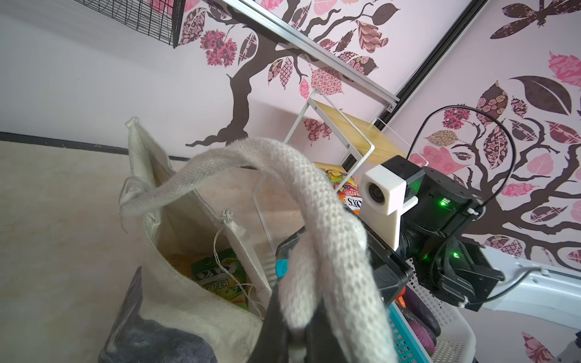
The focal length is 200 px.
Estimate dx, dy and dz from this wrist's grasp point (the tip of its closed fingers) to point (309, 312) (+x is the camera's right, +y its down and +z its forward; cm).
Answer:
(0.6, -0.9, -2.9)

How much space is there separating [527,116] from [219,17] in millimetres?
879

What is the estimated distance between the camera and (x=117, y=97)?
18.61 inches

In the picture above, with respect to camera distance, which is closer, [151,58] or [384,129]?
[151,58]

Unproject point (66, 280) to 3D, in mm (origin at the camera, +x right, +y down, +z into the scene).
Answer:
(-350, 154, 313)

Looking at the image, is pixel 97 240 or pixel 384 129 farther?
pixel 384 129

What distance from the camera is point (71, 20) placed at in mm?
368

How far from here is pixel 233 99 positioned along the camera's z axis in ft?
1.97

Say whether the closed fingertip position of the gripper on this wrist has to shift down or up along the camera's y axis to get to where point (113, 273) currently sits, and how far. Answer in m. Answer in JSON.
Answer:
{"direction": "down", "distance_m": 0.109}

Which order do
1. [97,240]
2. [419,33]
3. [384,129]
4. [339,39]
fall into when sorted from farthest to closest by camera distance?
[384,129] > [419,33] > [339,39] > [97,240]

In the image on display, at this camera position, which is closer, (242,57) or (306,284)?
(306,284)

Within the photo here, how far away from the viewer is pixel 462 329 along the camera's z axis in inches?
21.74

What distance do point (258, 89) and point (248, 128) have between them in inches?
5.10

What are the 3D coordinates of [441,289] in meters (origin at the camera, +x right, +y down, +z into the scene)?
(0.177, 0.132, 0.245)

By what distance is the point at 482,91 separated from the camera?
0.68m

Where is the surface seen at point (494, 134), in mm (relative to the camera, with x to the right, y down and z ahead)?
(634, -114, 644)

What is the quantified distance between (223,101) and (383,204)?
54.7cm

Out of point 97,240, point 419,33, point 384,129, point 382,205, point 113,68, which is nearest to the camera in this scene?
point 382,205

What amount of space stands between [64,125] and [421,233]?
73.3cm

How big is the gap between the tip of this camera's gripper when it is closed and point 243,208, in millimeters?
522

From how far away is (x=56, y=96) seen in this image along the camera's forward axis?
424 mm

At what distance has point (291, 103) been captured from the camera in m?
0.70

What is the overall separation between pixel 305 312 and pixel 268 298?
11.6cm

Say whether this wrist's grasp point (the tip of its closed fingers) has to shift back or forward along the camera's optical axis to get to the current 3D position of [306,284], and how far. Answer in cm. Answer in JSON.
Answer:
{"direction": "back", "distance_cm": 2.6}

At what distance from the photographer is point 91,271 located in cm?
33.4

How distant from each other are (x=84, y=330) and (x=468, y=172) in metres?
0.99

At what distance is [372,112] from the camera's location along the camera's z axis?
2.995 feet
